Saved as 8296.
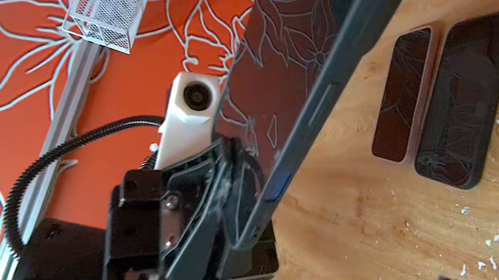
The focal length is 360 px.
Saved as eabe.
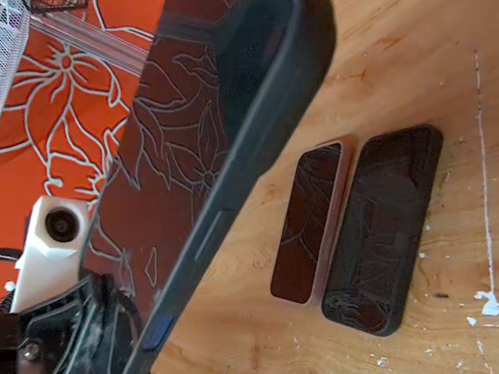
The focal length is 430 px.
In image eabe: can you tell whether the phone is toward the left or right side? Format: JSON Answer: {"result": "right"}
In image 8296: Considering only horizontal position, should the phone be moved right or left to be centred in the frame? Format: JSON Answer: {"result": "left"}
